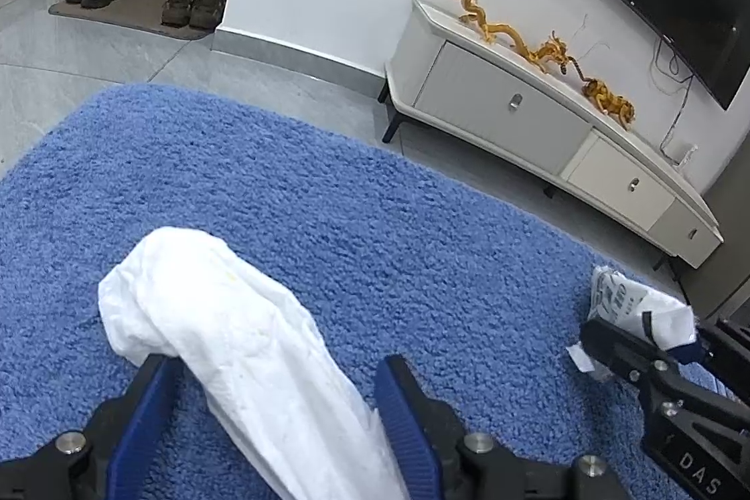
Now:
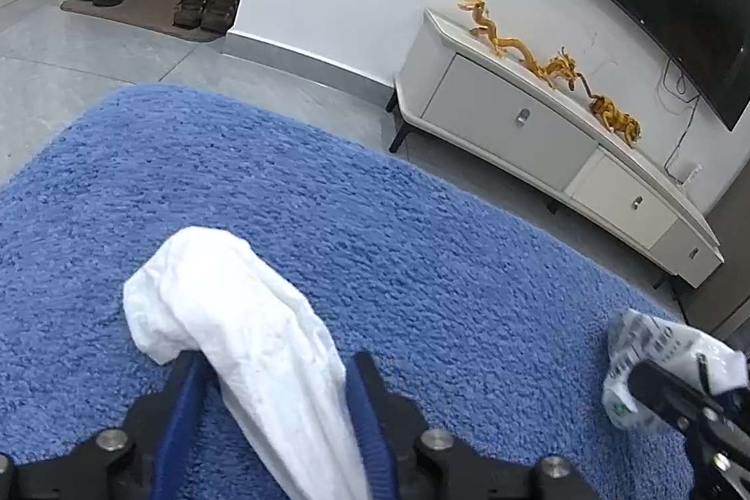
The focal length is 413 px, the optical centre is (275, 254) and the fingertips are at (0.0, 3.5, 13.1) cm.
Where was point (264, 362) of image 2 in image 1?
[247, 366]
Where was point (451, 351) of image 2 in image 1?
[439, 342]
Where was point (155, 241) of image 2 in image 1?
[134, 242]
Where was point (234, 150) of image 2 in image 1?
[213, 147]
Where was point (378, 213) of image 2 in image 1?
[362, 204]
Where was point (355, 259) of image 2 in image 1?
[338, 252]
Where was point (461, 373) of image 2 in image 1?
[450, 364]
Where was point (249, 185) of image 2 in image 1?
[229, 182]
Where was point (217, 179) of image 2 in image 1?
[196, 176]
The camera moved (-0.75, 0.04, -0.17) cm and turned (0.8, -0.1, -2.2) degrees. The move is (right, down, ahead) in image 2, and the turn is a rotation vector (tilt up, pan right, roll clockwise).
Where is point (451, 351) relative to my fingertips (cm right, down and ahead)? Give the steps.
Match in image 1: (439, 342)
Lens distortion: too large to triangulate
Depth by eye ≈ 15.7 cm
Right of the camera ≈ 7.3 cm
Down from the camera ≈ 4.0 cm
Offset = (right, down, depth) - fingertips = (7.3, 4.0, 15.7) - (0.0, 3.5, 13.1) = (7.3, 0.5, 2.6) cm
Between the fingers? no
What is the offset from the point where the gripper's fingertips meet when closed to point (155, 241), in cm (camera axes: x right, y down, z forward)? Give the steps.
Match in image 1: (134, 242)
Lens distortion: too large to triangulate
Depth by eye ≈ 15.5 cm
Right of the camera = (x - centre x) × depth / focal length = (155 - 275) × 15.5 / 413 = -4.5 cm
Down from the camera = (y - centre y) × depth / focal length = (241 - 254) × 15.5 / 413 = -0.5 cm
Offset = (right, down, depth) - fingertips = (-4.5, -0.5, 15.5) - (0.0, 3.5, 13.1) = (-4.5, -4.0, 2.4) cm
Between the fingers? no
